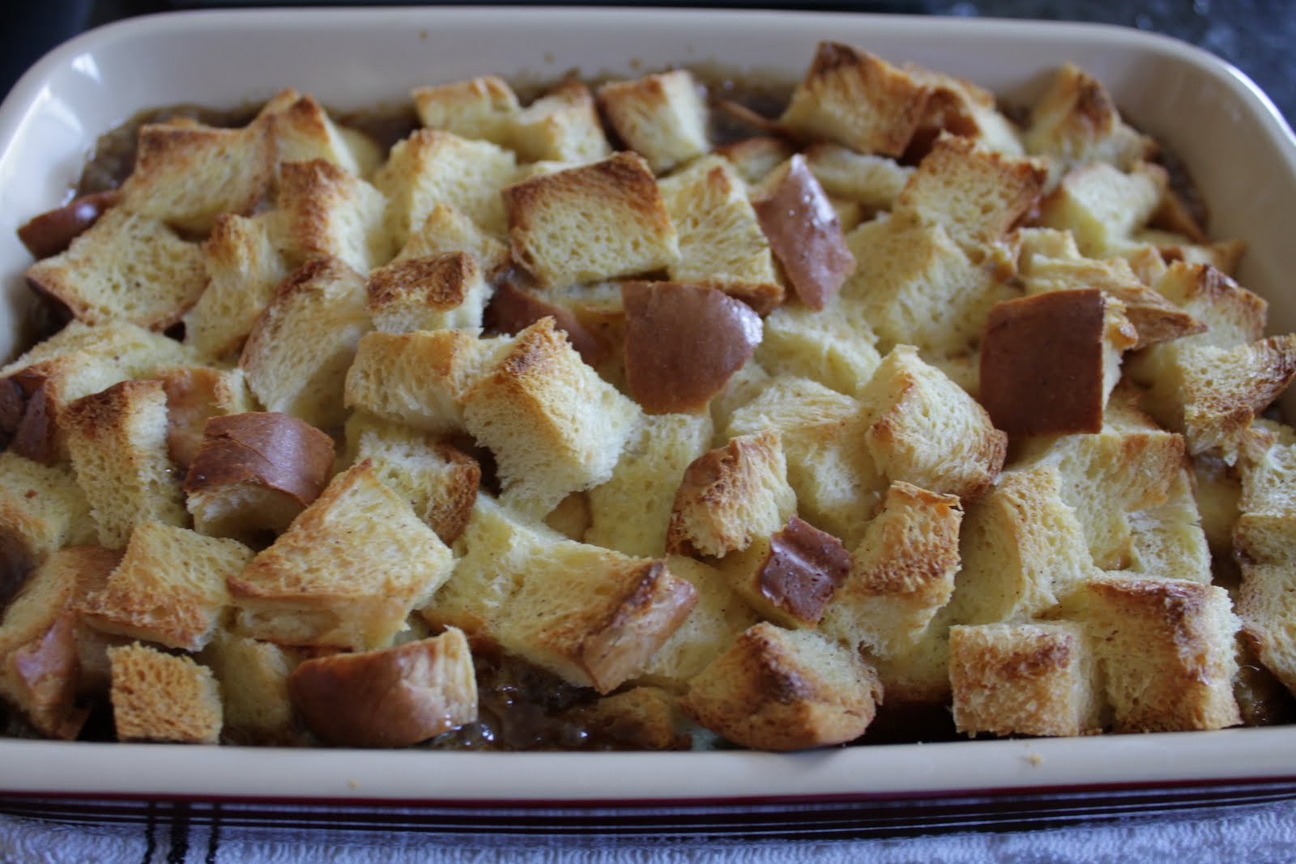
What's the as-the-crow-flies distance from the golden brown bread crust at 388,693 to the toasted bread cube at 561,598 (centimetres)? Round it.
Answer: ~5 cm
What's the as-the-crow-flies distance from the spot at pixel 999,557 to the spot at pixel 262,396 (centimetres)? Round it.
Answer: ~20 cm
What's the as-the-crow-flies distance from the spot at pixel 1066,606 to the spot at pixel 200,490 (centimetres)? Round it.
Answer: ~22 cm
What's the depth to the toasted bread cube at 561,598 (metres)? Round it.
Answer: Looks like 0.41 m.
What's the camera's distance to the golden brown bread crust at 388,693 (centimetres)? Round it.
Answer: Somewhere near 38 cm.
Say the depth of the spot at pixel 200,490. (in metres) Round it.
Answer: 0.41 m, roughly.
